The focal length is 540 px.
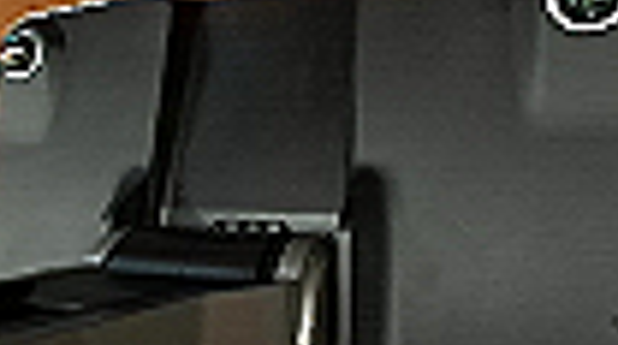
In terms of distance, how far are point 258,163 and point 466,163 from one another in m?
0.182

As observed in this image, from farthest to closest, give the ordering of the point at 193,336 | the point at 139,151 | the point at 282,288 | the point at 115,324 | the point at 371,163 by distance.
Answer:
the point at 139,151 → the point at 371,163 → the point at 282,288 → the point at 193,336 → the point at 115,324

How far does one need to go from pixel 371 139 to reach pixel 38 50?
1.195ft

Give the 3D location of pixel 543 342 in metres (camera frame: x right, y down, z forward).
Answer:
(0.157, 0.113, 0.365)

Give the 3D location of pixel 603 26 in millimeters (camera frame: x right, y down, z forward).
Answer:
(214, -107, 391)

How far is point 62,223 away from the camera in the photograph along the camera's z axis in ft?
1.665

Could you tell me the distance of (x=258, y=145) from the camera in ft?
1.600

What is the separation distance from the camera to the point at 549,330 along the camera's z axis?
0.366 metres

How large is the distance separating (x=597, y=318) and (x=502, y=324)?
2.36 inches

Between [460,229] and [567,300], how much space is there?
0.272ft

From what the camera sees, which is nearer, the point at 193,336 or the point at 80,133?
the point at 193,336

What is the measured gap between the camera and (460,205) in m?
0.397

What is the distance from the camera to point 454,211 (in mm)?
397

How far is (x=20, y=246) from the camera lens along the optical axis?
51.9cm

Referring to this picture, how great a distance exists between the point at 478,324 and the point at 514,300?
0.097 ft

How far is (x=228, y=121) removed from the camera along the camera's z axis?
0.505 m

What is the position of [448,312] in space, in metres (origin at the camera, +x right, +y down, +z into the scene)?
(0.098, 0.098, 0.382)

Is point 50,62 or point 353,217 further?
point 50,62

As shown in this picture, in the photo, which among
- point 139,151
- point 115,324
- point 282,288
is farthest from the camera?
point 139,151

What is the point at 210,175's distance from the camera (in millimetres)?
498

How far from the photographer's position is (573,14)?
396 mm

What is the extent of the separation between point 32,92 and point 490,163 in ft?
1.487

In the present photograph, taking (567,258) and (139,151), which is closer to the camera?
(567,258)
